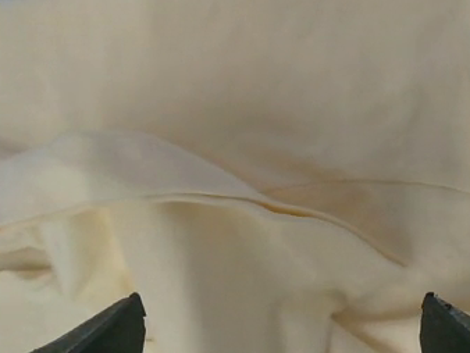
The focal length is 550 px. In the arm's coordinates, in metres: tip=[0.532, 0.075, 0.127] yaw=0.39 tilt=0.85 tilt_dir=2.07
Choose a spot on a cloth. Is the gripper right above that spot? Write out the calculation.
Cloth: at (292, 152)
Where the gripper would land: (311, 279)
Gap right in the image ≈ -0.009 m
Gap up in the image ≈ 0.059 m
Image right, in the arm's axes = (cos(yaw), sin(yaw)) = (cos(0.39), sin(0.39)) = (0.925, 0.380)
Image up, in the arm's axes = (-sin(yaw), cos(yaw)) = (-0.380, 0.925)
Move = gap right × image right + gap up × image up = -0.009 × (0.925, 0.380) + 0.059 × (-0.380, 0.925) = (-0.031, 0.051) m
New position = tip + move = (0.532, 0.075) + (-0.031, 0.051) = (0.501, 0.126) m
Length of the move = √((-0.031)² + 0.051²) = 0.060 m
Lined up (within 0.02 m)? 0.060 ≥ 0.02, so no
